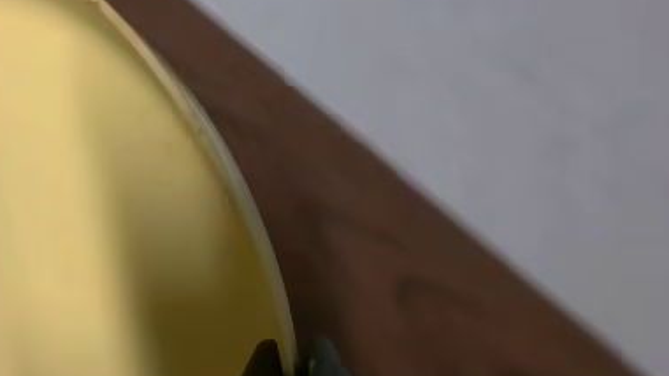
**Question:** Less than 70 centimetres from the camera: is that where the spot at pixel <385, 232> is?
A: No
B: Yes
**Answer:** B

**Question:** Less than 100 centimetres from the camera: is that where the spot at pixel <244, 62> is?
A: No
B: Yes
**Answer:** B

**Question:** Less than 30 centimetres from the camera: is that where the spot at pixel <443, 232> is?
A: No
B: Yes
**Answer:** A

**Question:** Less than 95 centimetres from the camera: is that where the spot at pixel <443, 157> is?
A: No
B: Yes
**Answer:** B

